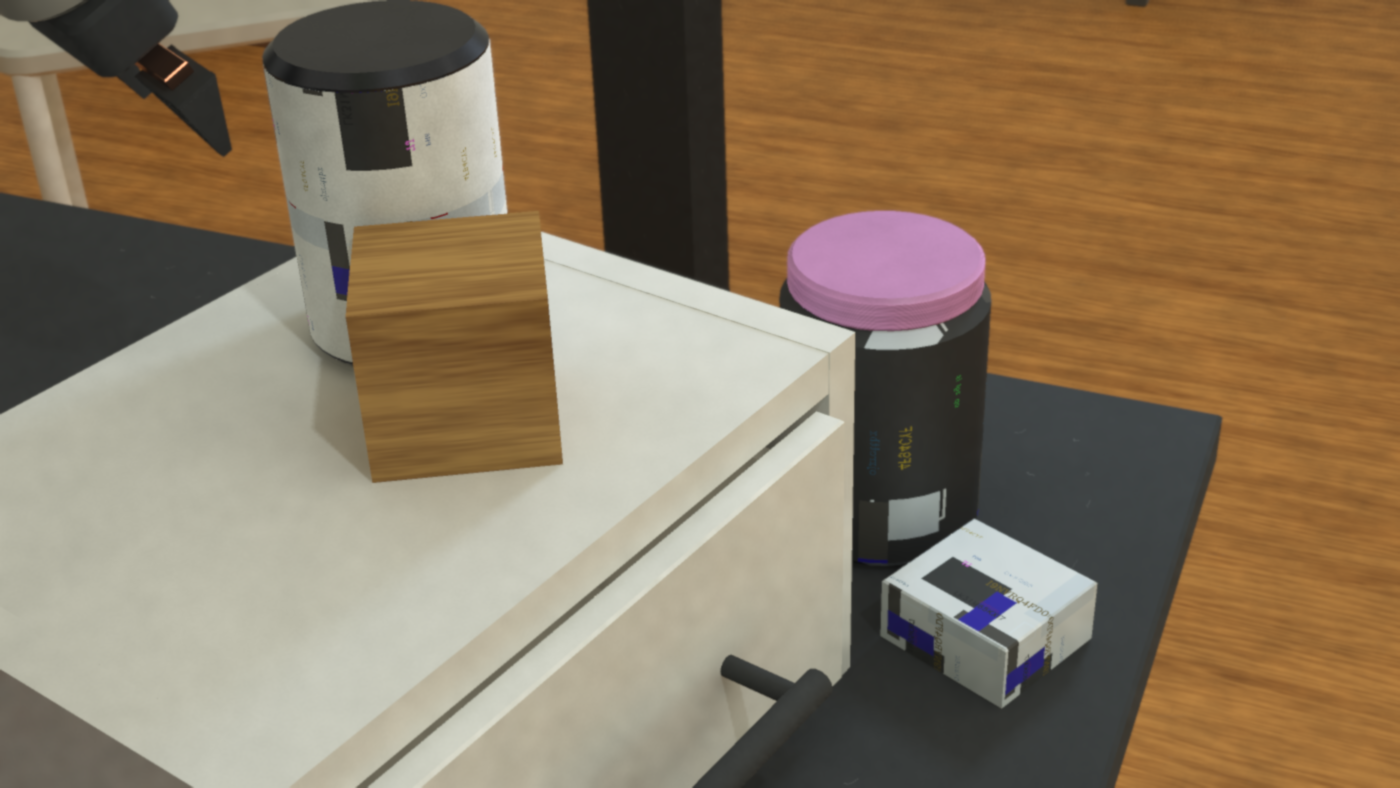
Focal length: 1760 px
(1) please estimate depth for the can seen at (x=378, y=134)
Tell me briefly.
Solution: Depth: 557 millimeters.
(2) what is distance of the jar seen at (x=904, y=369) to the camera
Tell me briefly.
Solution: I'd say 699 millimeters.
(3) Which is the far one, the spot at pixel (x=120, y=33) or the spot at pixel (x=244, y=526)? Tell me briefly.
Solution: That would be the spot at pixel (x=120, y=33).
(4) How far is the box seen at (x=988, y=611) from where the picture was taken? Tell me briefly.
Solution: It's 684 millimeters away.
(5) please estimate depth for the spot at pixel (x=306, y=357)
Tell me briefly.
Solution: Around 620 millimeters.
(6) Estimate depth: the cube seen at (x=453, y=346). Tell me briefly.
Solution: That's 530 millimeters.
